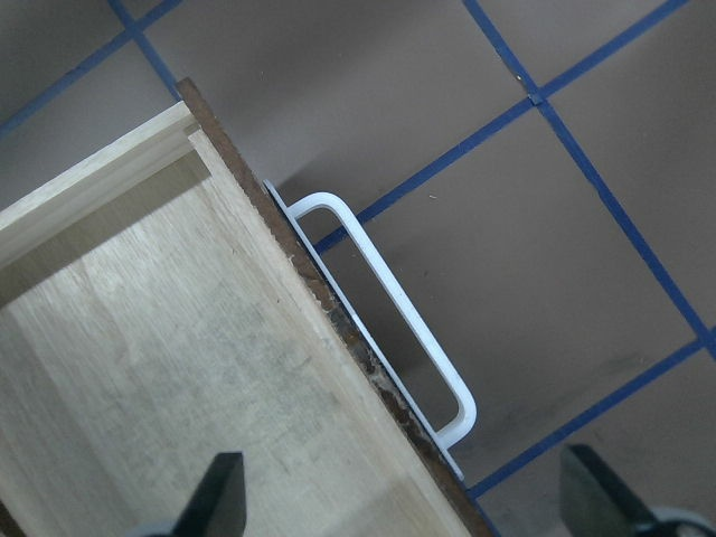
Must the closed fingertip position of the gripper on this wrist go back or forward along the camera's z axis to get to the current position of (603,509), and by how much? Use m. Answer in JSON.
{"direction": "back", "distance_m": 0.041}

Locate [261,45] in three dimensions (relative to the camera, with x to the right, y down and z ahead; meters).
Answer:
(-0.087, -0.185, 0.434)

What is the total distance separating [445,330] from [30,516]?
0.32m

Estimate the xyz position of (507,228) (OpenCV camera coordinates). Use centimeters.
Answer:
(11.9, -3.0, 43.1)

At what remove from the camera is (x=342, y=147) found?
0.43 m

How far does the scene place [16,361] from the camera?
320 mm

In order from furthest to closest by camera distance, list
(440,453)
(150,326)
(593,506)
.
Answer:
(150,326), (440,453), (593,506)

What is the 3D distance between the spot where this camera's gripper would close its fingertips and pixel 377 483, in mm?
191

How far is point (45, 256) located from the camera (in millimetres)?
322

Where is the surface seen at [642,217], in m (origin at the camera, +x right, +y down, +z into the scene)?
(0.230, -0.039, 0.426)

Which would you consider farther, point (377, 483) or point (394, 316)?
point (394, 316)

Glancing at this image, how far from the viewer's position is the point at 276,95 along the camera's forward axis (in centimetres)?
43.5

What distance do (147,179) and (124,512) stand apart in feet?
0.69

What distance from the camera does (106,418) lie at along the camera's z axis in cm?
32.3

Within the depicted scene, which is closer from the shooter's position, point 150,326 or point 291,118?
point 150,326

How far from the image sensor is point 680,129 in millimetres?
422

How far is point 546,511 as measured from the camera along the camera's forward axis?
0.44 meters

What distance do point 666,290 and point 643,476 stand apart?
15.7 cm

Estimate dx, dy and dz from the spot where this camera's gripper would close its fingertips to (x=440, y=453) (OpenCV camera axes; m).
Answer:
(0.029, 0.041, 0.116)

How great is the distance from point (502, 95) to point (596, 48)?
0.279 ft

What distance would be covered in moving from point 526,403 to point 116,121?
0.42 m

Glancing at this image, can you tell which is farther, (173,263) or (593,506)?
(173,263)

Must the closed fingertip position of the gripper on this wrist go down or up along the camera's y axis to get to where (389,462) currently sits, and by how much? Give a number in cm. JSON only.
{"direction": "down", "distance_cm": 6.8}

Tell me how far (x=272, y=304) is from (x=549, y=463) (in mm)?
278

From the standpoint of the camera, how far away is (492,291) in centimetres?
43.4

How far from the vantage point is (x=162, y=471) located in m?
0.33

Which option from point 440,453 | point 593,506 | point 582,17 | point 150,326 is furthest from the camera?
point 582,17
